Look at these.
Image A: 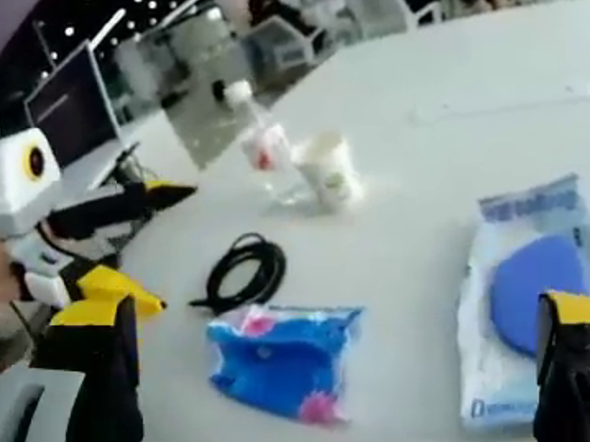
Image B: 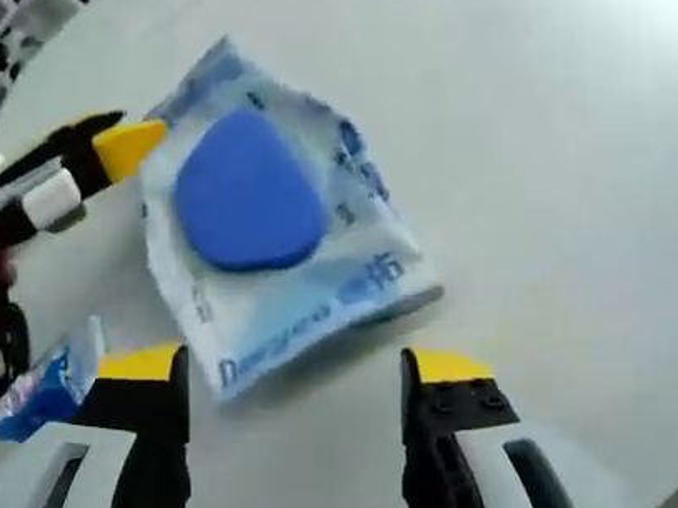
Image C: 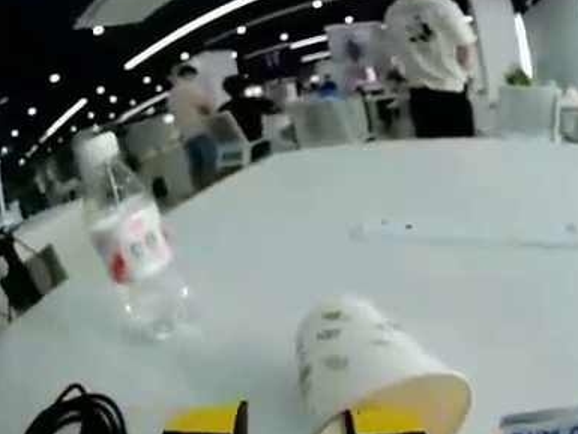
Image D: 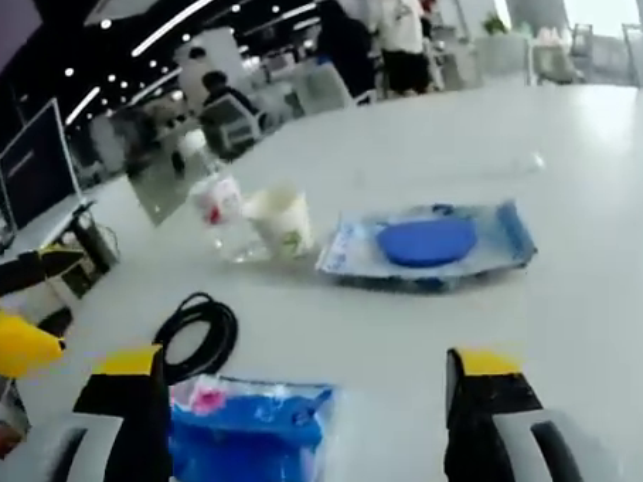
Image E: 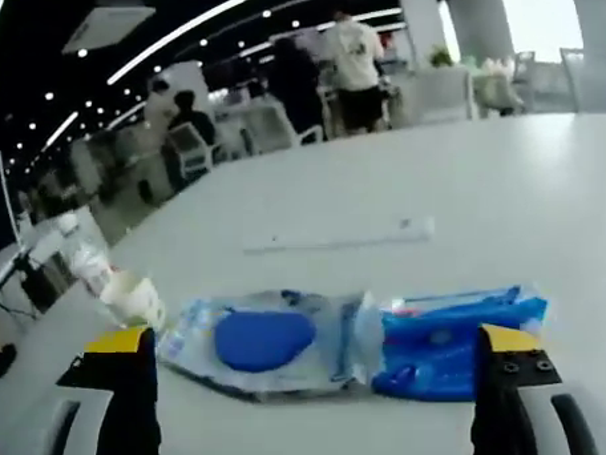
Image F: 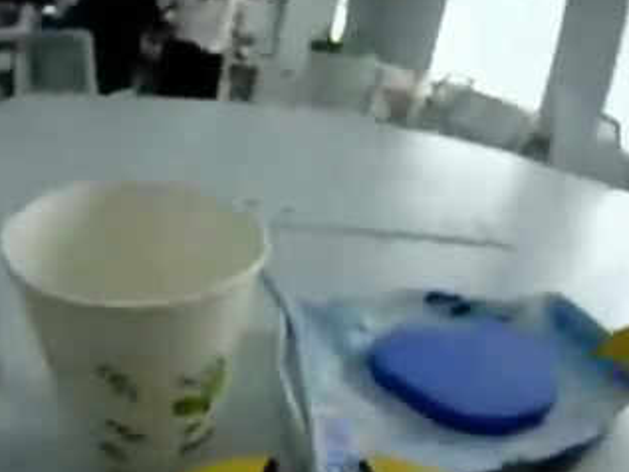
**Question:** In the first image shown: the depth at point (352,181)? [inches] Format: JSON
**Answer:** {"answer_in": 15.8}

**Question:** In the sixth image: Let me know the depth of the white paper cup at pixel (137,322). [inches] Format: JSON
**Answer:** {"answer_in": 3.2}

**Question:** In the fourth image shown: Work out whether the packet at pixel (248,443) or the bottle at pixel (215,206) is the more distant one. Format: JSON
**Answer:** {"answer": "bottle"}

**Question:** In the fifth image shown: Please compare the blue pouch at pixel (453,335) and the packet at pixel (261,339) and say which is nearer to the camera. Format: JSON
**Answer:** {"answer": "blue pouch"}

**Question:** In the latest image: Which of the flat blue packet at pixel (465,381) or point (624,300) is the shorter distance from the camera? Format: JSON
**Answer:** {"answer": "flat blue packet at pixel (465,381)"}

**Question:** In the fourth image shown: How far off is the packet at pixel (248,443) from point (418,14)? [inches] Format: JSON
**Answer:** {"answer_in": 106.7}

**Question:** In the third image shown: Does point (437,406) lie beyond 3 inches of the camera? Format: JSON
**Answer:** {"answer": true}

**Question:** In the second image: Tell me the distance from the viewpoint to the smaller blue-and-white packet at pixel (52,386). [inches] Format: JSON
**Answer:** {"answer_in": 5.8}

